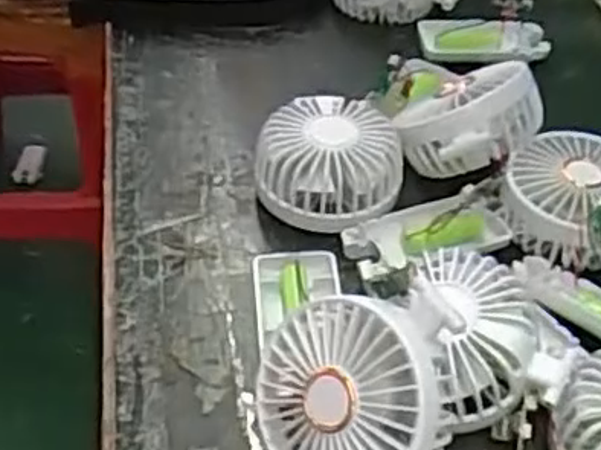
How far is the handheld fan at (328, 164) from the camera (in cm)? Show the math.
Edge pixels: (253, 164), (404, 164)
True size ≈ 8.9 cm
Size in the image = 404 - 253 = 151 px
Focal length ≈ 900 px
Depth = focal length * true size / size in the image = 900 * 8.9 / 151 = 53.0 cm
